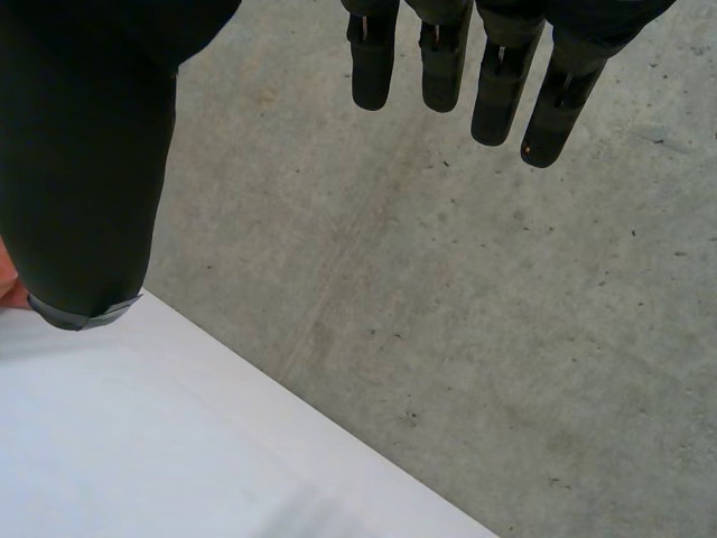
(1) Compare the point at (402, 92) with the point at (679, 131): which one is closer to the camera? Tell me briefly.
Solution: Pretty sure it's the point at (679, 131).
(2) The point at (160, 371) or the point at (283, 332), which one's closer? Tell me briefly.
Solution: The point at (160, 371) is the nearer one.
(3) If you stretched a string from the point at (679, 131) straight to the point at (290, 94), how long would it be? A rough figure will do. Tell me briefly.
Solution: It's about 0.56 m.
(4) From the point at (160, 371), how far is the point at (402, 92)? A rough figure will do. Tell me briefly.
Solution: Straight line: 0.53 m.
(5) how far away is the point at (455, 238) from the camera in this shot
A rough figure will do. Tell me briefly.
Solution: Looks like 0.64 m.
